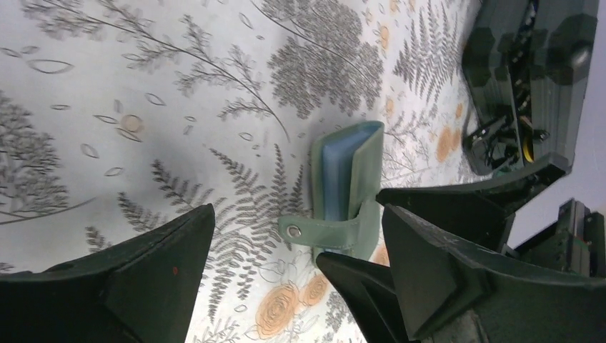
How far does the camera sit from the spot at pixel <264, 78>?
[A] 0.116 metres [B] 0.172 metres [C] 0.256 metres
B
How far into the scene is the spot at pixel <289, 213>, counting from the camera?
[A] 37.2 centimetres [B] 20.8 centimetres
B
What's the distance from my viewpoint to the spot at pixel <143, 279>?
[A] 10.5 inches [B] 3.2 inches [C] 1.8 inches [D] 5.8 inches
B
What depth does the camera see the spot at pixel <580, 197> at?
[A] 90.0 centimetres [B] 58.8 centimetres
B
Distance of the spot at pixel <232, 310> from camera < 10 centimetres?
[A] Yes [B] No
B
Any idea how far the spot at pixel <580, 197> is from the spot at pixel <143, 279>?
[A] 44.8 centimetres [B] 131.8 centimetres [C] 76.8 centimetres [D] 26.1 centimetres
C
